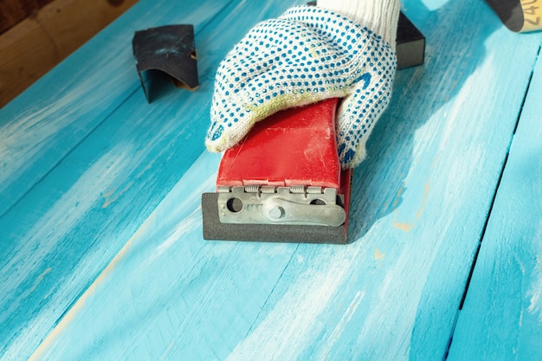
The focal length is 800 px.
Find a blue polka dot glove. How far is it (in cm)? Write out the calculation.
Pixel: (304, 77)
Opposite edges: (214, 93), (396, 61)
Size in pixels = √((396 - 214)² + (93 - 61)²) = 185 px
True size ≈ 12.5 cm
Depth = focal length · true size / size in pixels = 800 · 12.5 / 185 = 54.1 cm
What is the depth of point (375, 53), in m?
0.556
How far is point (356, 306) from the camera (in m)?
0.486
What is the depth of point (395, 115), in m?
0.593
